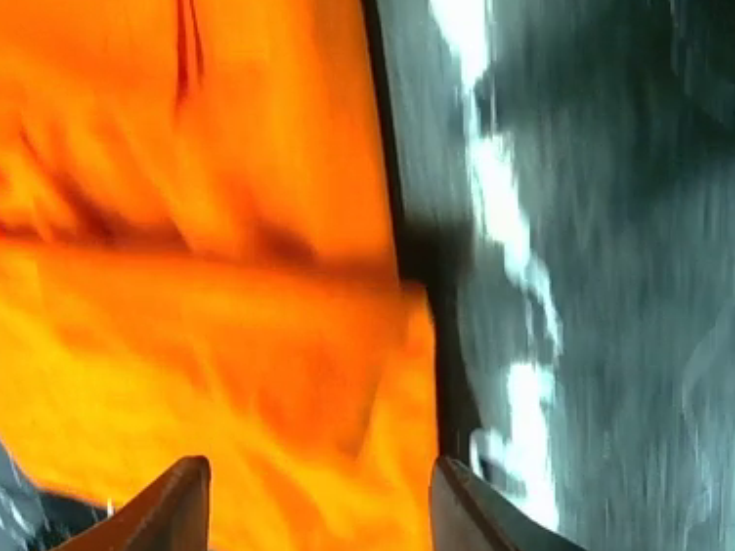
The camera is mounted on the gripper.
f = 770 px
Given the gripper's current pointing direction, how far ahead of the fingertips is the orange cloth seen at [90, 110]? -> 8.7 centimeters
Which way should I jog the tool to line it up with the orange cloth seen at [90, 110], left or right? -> left
